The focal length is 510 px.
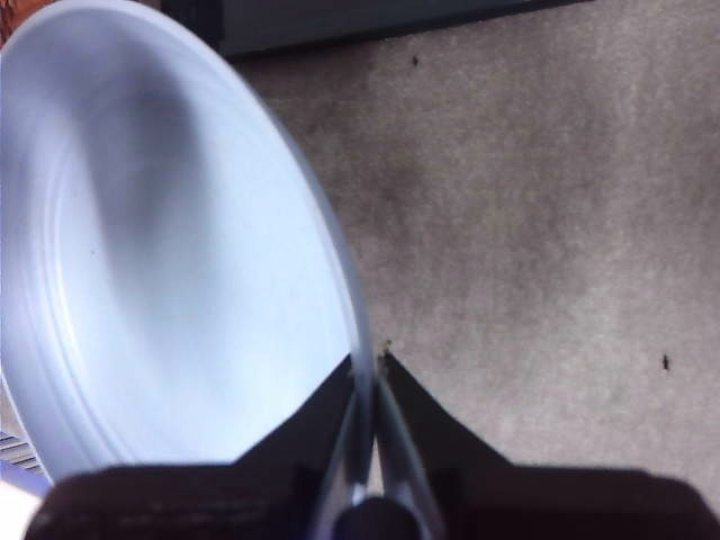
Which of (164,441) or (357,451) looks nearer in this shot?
(357,451)

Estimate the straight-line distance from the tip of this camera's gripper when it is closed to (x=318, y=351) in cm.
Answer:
3.1

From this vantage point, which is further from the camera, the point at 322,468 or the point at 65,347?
the point at 65,347

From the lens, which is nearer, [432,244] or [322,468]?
[322,468]

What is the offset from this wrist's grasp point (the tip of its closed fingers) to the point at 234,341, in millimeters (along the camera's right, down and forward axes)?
(-48, -4, 55)

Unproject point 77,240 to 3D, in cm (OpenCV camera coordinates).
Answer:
(-11.9, -1.2, 20.9)

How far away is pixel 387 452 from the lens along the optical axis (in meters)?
0.108

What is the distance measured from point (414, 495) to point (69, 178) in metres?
0.185

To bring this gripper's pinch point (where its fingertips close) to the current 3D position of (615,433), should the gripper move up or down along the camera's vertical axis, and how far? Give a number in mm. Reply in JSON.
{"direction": "down", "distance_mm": 35}

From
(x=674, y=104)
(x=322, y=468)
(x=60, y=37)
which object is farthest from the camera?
(x=674, y=104)

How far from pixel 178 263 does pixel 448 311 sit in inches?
4.64

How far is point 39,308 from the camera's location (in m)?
0.215

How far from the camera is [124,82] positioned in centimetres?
16.7

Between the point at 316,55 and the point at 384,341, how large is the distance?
151 mm

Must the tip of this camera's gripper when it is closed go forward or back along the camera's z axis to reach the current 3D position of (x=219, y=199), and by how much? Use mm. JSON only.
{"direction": "forward", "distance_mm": 43}

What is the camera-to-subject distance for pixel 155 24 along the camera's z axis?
0.139 meters

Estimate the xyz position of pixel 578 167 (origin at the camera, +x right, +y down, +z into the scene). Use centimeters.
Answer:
(8.4, -4.1, 20.5)

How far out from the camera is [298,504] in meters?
0.062

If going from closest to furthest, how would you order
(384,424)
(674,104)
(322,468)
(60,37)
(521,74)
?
1. (322,468)
2. (384,424)
3. (60,37)
4. (674,104)
5. (521,74)

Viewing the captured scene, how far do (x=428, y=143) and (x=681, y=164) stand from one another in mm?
102

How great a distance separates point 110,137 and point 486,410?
0.613 feet

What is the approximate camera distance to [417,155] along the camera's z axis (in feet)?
0.781

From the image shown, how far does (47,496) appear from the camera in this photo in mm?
55

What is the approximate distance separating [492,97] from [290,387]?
0.149 m

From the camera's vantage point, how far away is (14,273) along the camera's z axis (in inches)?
8.38

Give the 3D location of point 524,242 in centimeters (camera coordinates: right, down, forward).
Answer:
(6.6, -1.1, 21.5)

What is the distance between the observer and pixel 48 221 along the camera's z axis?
0.685 feet
